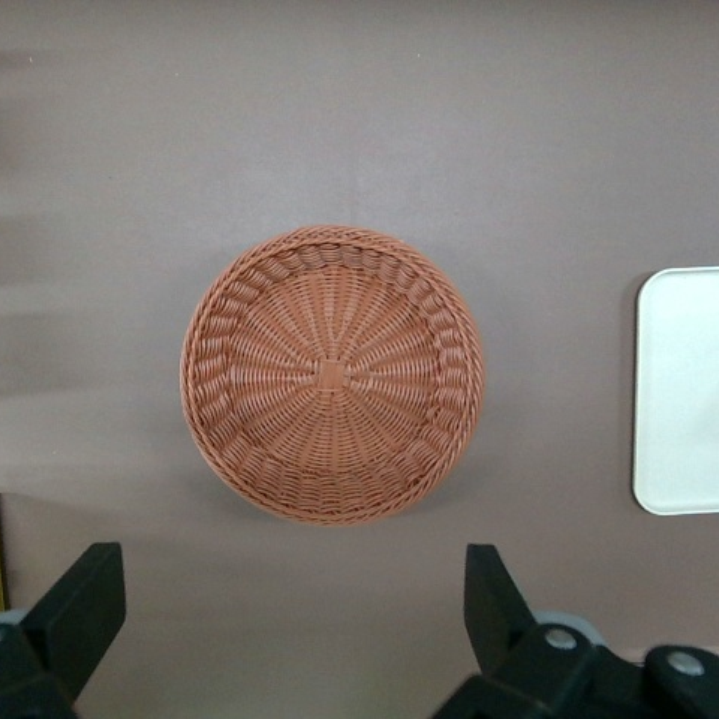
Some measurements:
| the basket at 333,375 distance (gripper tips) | 43.8 cm. |
